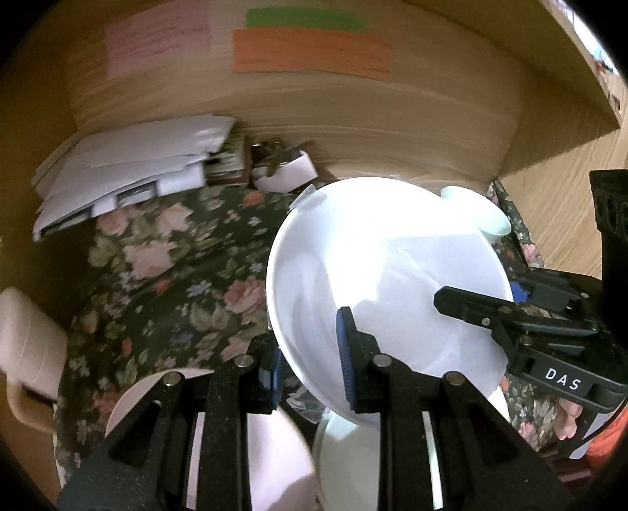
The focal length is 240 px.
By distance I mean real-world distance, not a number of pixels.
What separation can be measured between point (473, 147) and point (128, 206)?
0.54 m

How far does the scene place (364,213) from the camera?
151 mm

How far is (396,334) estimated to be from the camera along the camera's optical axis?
0.13m

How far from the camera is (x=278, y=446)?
0.14 metres

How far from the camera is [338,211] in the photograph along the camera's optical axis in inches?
5.66

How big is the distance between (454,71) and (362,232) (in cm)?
33.8

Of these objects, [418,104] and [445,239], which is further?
[418,104]

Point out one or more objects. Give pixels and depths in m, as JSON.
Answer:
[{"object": "floral-cloth tabletop", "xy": [165, 275], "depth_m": 0.241}, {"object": "pale pink plate", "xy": [275, 452], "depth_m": 0.134}]

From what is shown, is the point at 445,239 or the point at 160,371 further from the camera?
the point at 160,371

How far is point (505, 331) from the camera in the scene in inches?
3.30

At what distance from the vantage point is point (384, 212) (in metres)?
0.15

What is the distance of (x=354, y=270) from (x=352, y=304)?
22 millimetres

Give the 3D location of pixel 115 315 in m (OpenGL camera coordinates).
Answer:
(-0.239, -0.075, -0.210)

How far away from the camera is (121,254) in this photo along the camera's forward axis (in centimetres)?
18.9

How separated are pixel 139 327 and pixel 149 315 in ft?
0.06

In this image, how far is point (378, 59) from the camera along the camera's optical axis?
0.774ft

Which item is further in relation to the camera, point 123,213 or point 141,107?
point 141,107

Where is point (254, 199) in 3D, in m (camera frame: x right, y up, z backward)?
(-0.061, 0.054, -0.235)
